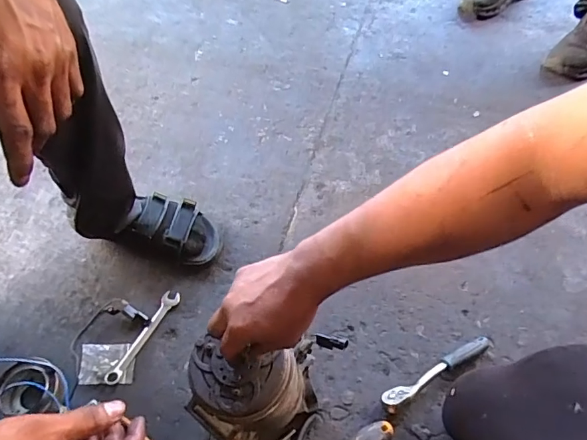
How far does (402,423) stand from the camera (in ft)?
2.181

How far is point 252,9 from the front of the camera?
1.257m

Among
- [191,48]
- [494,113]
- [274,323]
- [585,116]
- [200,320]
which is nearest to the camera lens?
[585,116]

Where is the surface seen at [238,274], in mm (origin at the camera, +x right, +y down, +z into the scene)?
(-58, 58, 476)

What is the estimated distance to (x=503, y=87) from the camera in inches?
43.63

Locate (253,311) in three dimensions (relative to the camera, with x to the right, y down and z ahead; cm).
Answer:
(-3.8, 8.7, 42.8)

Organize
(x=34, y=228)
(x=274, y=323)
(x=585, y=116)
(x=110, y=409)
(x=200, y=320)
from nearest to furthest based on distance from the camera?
(x=585, y=116) → (x=110, y=409) → (x=274, y=323) → (x=200, y=320) → (x=34, y=228)

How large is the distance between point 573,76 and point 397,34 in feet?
1.462

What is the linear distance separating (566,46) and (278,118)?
0.717 m

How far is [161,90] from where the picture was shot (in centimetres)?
105.9

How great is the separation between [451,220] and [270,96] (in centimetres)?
78.2

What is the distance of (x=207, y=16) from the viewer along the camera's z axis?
1.257 metres

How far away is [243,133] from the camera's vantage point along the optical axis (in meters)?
0.984

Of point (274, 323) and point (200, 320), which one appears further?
point (200, 320)

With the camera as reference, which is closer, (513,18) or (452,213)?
(452,213)

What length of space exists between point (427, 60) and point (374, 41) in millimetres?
150

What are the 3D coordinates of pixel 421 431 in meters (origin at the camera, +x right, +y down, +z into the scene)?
(0.188, 0.310, 0.659)

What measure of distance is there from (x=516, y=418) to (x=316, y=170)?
22.64 inches

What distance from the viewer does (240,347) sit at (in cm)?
44.1

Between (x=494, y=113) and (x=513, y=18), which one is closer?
(x=494, y=113)

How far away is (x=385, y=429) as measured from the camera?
63.3cm

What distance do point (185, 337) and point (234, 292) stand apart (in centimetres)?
32.3

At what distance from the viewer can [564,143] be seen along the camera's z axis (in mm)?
305
